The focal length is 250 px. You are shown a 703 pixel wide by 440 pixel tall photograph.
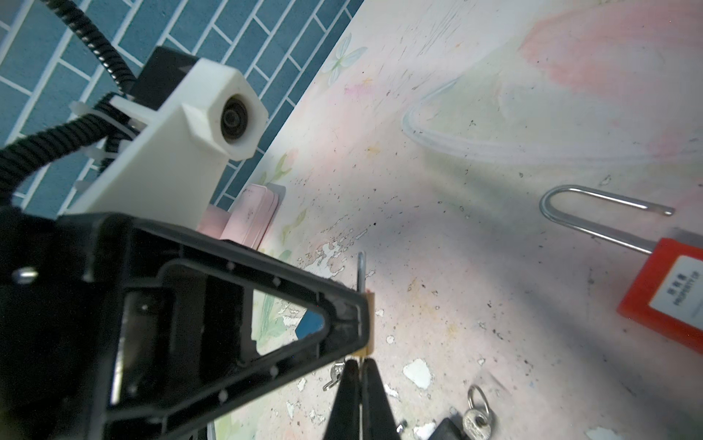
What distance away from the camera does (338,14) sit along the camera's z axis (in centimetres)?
53.6

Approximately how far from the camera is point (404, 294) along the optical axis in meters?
0.215

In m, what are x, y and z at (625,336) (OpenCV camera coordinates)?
(0.142, 0.052, 0.131)

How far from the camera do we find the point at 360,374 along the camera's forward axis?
0.084 metres

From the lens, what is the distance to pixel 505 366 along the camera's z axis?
0.157m

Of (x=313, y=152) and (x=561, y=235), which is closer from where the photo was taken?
(x=561, y=235)

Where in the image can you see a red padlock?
(662,297)

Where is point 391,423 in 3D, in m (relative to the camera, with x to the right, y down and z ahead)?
(0.009, 0.047, 0.065)

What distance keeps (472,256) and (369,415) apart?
15.5 cm

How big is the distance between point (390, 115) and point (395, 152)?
0.060 m

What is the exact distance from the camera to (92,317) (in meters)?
0.072

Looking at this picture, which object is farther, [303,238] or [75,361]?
[303,238]

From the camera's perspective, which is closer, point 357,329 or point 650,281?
point 357,329

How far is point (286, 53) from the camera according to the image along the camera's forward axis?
0.517 m

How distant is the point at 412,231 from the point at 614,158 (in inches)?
5.66

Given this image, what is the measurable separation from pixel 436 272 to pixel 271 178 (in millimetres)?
359

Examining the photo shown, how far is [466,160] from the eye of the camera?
0.739ft

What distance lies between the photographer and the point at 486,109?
0.761 feet
